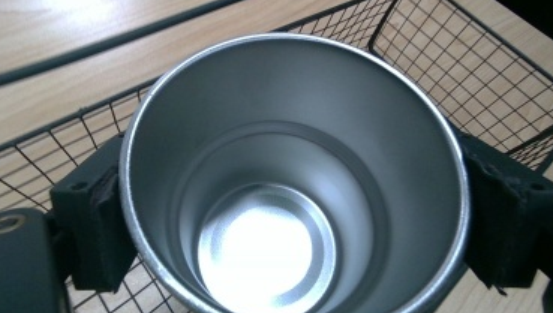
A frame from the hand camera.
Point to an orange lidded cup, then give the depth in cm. Not in the image.
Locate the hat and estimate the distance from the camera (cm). No hat in this image.
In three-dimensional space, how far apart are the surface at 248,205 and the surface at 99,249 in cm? 6.4
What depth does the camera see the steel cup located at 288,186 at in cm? 12.9
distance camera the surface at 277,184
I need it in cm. 12.9
